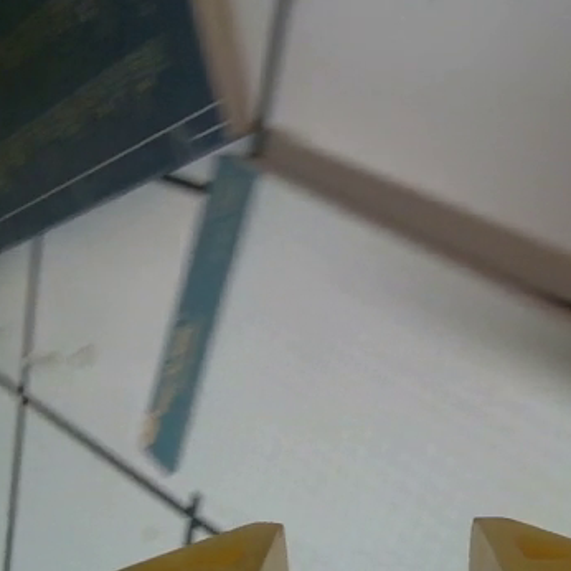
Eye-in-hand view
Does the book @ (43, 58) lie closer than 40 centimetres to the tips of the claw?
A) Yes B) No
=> A
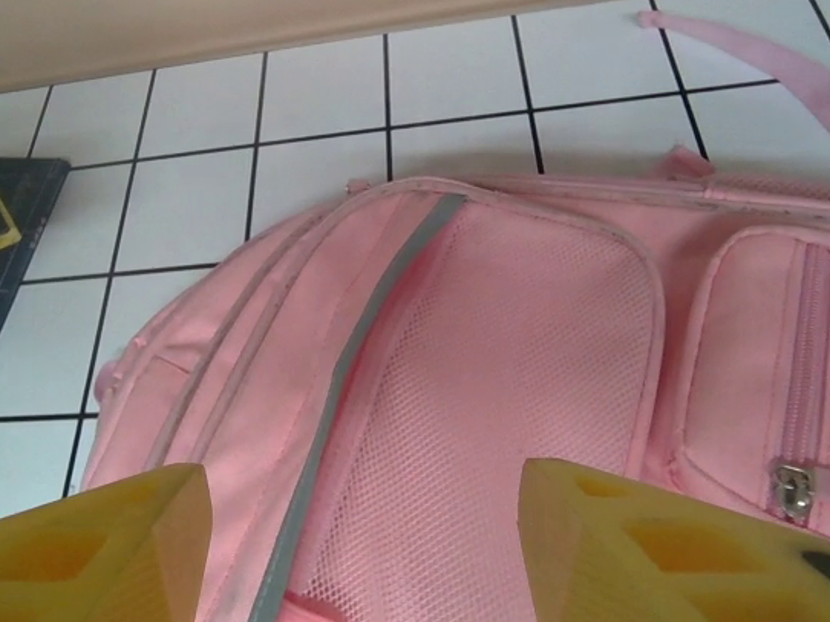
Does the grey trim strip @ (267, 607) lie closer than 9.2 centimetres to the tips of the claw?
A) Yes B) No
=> B
